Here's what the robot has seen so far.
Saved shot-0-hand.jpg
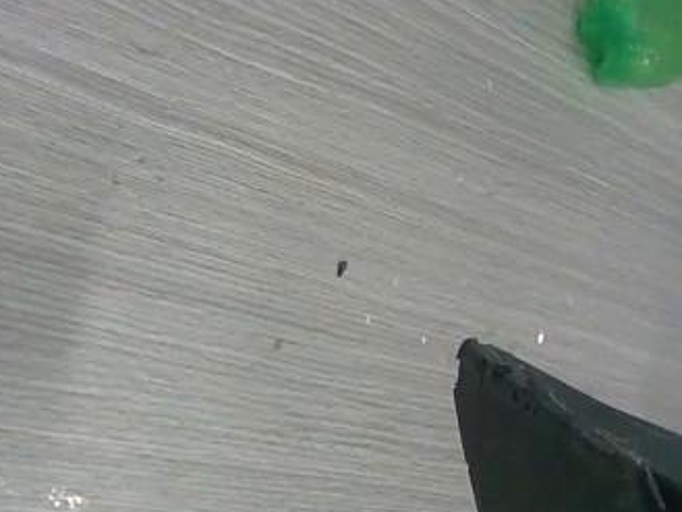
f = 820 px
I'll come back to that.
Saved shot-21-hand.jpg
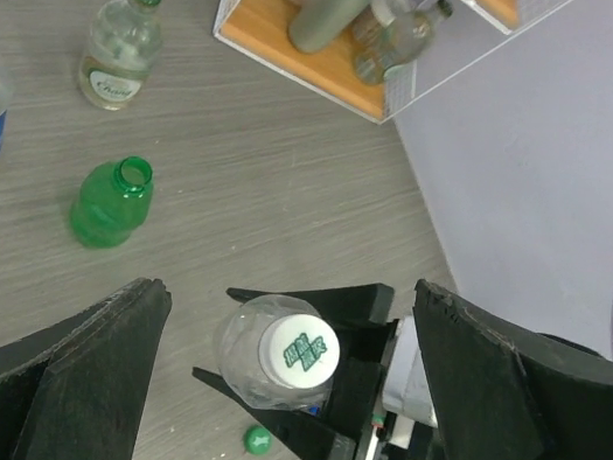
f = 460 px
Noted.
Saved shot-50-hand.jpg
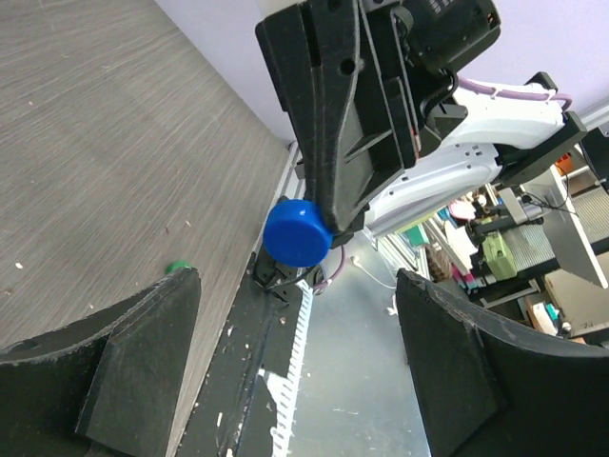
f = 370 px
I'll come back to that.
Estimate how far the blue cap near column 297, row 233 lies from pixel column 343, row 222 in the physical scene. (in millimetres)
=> 21
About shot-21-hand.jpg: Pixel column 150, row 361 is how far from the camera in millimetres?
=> 135
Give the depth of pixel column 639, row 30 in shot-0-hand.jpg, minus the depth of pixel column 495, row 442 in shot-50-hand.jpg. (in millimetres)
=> 345
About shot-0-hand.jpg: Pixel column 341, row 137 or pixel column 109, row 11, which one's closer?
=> pixel column 109, row 11
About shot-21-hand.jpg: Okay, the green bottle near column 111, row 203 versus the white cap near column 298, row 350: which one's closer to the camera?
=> white cap
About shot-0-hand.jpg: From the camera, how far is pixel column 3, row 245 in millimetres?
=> 261
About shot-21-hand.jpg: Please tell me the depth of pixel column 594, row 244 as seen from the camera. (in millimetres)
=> 640
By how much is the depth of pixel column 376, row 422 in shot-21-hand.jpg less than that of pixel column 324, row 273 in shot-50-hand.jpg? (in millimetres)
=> 417
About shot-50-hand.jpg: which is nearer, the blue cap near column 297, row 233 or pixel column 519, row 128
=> blue cap near column 297, row 233
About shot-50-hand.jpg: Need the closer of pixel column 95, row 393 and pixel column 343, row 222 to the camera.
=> pixel column 95, row 393
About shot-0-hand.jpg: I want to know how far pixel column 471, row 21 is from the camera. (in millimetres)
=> 400
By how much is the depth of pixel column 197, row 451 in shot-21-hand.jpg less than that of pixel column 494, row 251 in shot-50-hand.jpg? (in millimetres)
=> 3507
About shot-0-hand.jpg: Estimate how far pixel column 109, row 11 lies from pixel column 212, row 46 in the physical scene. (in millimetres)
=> 43
